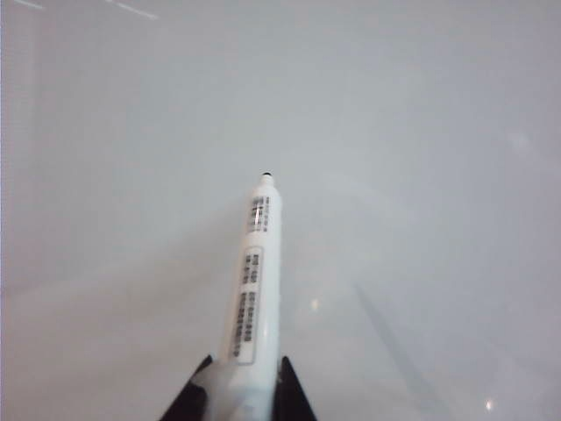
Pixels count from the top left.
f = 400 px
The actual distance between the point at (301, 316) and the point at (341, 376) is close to 38 millimeters.
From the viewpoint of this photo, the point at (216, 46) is 224 millimeters away.
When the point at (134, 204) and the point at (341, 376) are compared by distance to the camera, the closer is the point at (341, 376).
